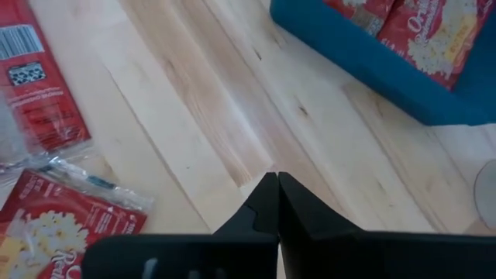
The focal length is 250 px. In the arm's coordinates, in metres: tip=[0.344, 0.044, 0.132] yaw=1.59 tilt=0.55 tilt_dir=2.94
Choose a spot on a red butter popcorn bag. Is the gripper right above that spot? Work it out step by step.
Red butter popcorn bag: at (431, 29)
Going straight down, the gripper lands at: (242, 184)
Gap right in the picture ≈ 0.203 m
Gap up in the picture ≈ 0.166 m
Picture right, in the arm's axes = (cos(yaw), sin(yaw)) = (cos(1.59), sin(1.59)) = (-0.019, 1.000)
Picture up, in the arm's axes = (-sin(yaw), cos(yaw)) = (-1.000, -0.019)
Move = gap right × picture right + gap up × picture up = 0.203 × (-0.019, 1.000) + 0.166 × (-1.000, -0.019) = (-0.170, 0.200) m
Target = tip + move = (0.344, 0.044) + (-0.170, 0.200) = (0.174, 0.244) m
Length of the move = √((-0.170)² + 0.200²) = 0.262 m
Lined up (within 0.02 m)? 0.262 ≥ 0.02, so no
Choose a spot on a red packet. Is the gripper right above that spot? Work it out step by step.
Red packet: at (33, 86)
Going straight down, the gripper lands at: (242, 184)
Gap right in the picture ≈ -0.188 m
Gap up in the picture ≈ 0.084 m
Picture right, in the arm's axes = (cos(yaw), sin(yaw)) = (cos(1.59), sin(1.59)) = (-0.019, 1.000)
Picture up, in the arm's axes = (-sin(yaw), cos(yaw)) = (-1.000, -0.019)
Move = gap right × picture right + gap up × picture up = -0.188 × (-0.019, 1.000) + 0.084 × (-1.000, -0.019) = (-0.080, -0.190) m
Target = tip + move = (0.344, 0.044) + (-0.080, -0.190) = (0.264, -0.146) m
Length of the move = √((-0.080)² + (-0.190)²) = 0.206 m
Lined up (within 0.02 m)? 0.206 ≥ 0.02, so no
